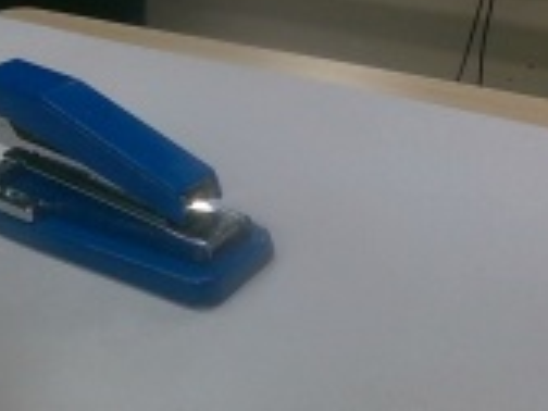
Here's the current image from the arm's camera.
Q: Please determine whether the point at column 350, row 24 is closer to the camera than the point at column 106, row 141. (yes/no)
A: no
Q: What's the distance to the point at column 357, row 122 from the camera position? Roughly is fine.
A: 392 millimetres
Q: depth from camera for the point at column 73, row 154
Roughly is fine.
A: 269 millimetres
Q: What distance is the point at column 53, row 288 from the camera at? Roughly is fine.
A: 257 millimetres
